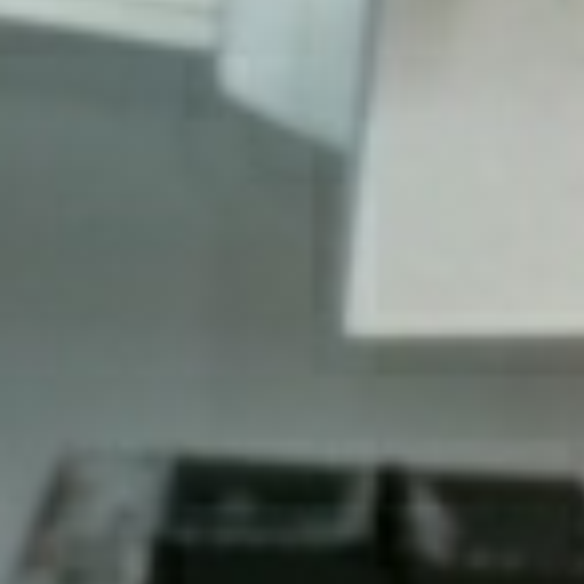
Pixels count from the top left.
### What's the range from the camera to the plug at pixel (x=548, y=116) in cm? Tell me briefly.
The plug at pixel (x=548, y=116) sits 8.2 centimeters from the camera.

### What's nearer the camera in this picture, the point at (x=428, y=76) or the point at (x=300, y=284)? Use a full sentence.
Looking at the point at (x=428, y=76) and the point at (x=300, y=284), the camera sits closer to the point at (x=428, y=76).

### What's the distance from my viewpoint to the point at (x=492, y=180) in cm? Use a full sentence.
In this image, the depth of the point at (x=492, y=180) is roughly 8.4 centimeters.

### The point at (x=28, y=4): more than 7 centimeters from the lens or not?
yep

